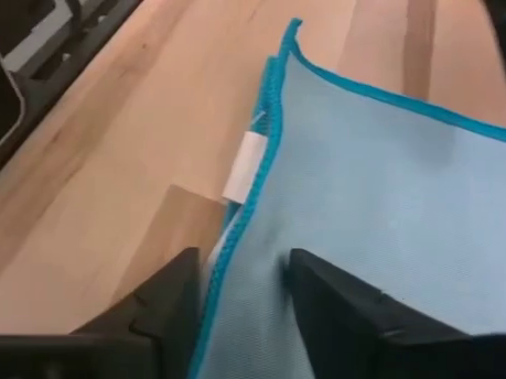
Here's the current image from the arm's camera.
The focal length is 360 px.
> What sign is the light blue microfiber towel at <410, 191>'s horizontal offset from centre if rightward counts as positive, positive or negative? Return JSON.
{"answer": "positive"}
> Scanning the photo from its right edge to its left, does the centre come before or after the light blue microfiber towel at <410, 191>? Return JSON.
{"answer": "after"}
